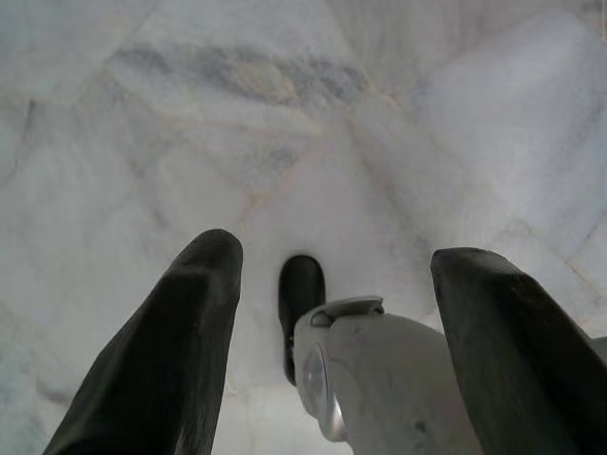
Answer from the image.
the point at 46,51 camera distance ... 65.2 cm
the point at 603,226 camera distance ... 65.6 cm
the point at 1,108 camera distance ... 65.1 cm
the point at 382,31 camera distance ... 65.1 cm
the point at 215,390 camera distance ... 8.0 cm
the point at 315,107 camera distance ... 65.0 cm
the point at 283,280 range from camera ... 63.7 cm
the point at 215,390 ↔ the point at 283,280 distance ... 55.9 cm
